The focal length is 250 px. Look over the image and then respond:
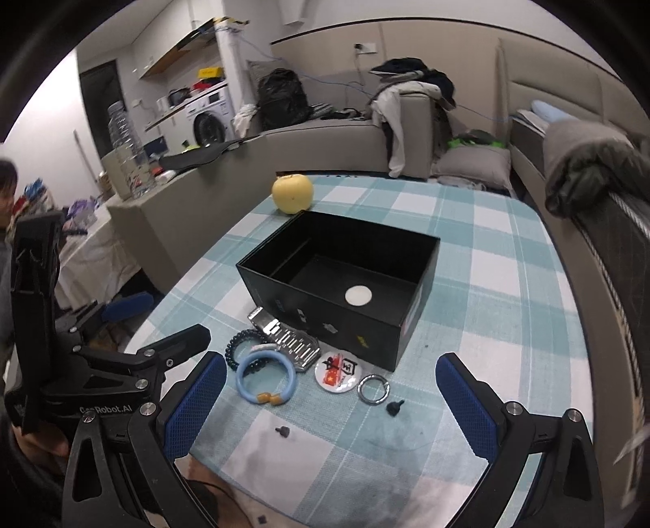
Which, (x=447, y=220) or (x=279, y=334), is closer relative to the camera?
(x=279, y=334)

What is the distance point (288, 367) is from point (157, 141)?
163.5cm

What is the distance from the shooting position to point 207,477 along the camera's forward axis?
149 millimetres

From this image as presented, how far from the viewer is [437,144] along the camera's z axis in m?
1.367

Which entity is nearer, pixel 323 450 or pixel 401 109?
pixel 323 450

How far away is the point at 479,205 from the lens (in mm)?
401

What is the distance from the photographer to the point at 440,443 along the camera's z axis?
0.157 m

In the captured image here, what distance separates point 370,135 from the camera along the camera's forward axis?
116.9 cm

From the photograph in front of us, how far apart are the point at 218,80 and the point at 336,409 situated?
8.001 ft

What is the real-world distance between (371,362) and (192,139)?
2602 mm

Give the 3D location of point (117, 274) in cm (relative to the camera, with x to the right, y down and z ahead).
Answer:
(-70.4, -2.2, 59.5)

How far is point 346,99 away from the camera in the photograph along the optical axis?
1.479 m

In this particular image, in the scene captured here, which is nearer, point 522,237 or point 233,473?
point 233,473

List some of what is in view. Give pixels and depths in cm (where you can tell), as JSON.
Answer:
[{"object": "white disc", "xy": [358, 295], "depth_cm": 28.1}, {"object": "open black box", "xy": [341, 280], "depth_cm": 30.5}, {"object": "round badge", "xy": [337, 372], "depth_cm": 21.4}, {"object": "yellow apple", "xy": [293, 193], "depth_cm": 40.4}, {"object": "metal ring", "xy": [373, 389]}, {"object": "steel watch", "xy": [291, 339], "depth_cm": 23.6}]

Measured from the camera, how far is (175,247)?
409mm

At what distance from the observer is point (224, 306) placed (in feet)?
0.997

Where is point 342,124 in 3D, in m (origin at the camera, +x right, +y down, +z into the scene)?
(0.055, -0.900, 1.228)

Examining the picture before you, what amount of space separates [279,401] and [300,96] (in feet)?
5.826
